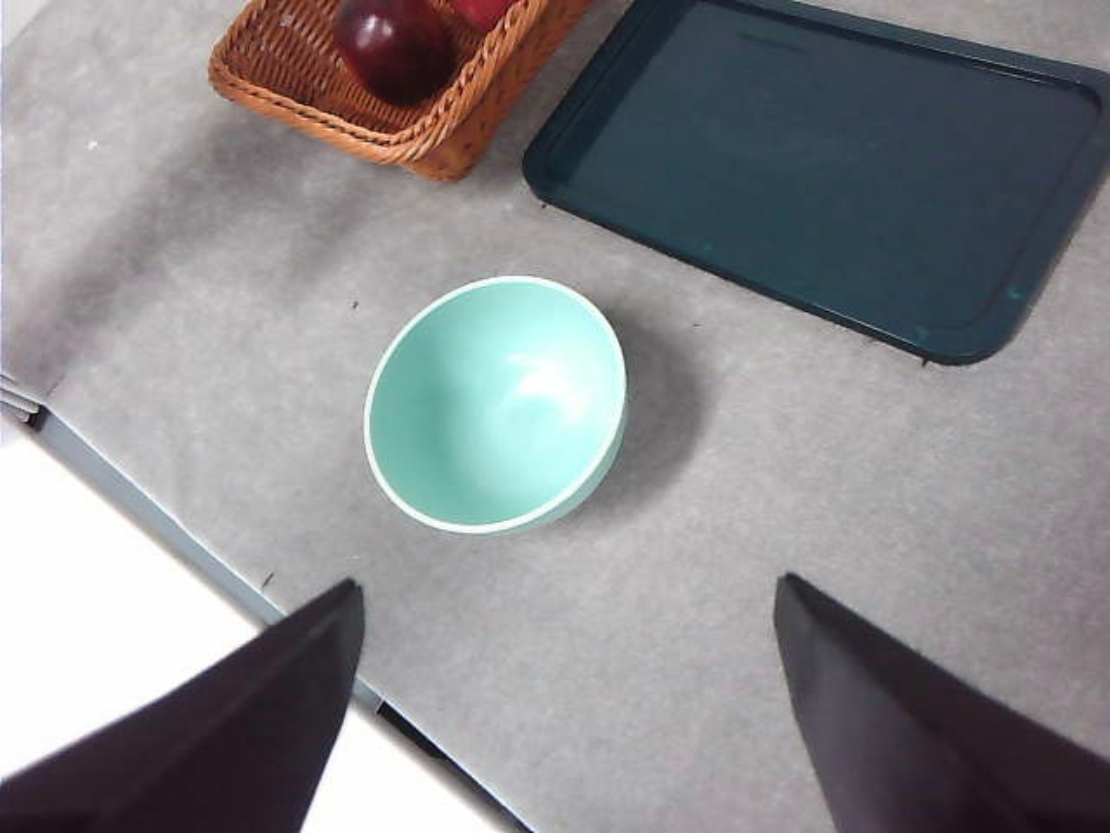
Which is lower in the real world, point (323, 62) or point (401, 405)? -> point (323, 62)
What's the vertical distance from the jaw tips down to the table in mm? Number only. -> 219
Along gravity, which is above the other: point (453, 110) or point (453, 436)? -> point (453, 110)
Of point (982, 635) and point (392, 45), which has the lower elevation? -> point (982, 635)
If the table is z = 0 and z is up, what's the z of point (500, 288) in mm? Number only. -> 50
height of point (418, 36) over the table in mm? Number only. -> 43
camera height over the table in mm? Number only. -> 339
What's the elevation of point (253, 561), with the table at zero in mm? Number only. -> 0
